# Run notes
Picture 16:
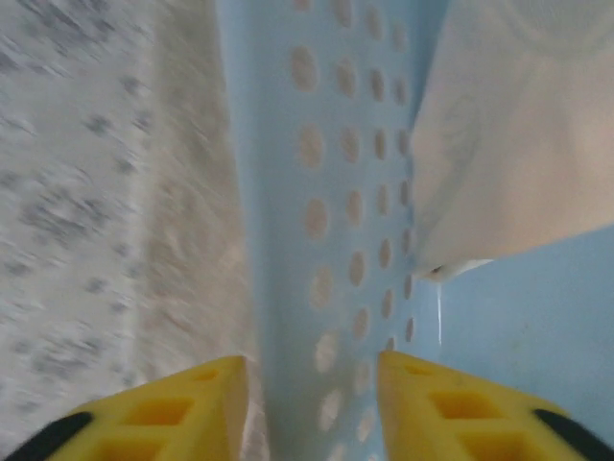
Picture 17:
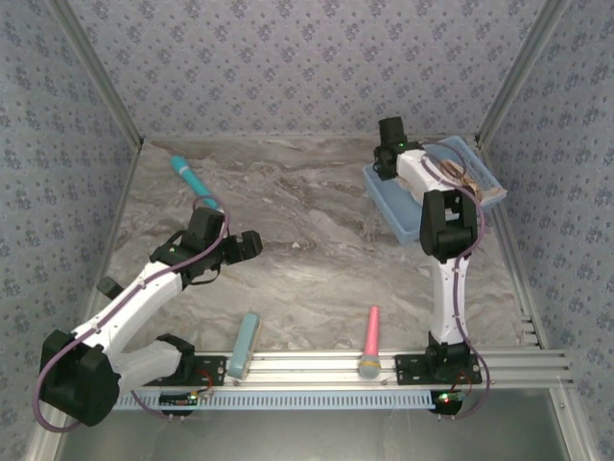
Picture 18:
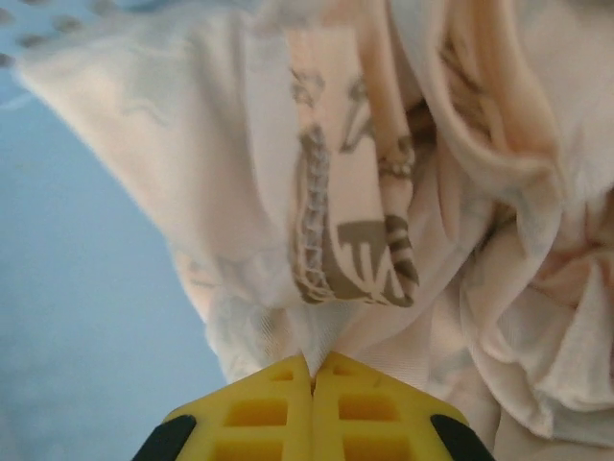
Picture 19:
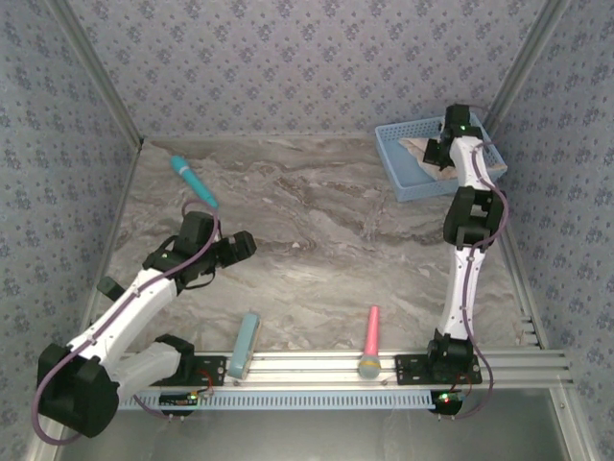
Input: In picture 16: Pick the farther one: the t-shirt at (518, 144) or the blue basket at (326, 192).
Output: The t-shirt.
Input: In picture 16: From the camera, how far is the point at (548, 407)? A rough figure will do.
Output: About 6 centimetres.
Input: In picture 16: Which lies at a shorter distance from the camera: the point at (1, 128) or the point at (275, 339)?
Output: The point at (275, 339).
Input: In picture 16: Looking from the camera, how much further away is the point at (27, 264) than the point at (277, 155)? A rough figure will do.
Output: About 14 centimetres.
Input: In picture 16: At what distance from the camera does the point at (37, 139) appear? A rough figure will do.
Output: About 20 centimetres.
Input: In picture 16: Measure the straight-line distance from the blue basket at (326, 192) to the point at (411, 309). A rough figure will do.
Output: About 6 centimetres.
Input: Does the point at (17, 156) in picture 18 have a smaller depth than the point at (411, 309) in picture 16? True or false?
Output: False.
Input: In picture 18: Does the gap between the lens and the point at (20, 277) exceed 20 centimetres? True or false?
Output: False.
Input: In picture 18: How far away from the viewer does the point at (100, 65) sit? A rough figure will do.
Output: About 10 centimetres.
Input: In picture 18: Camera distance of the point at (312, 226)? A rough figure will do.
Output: About 7 centimetres.
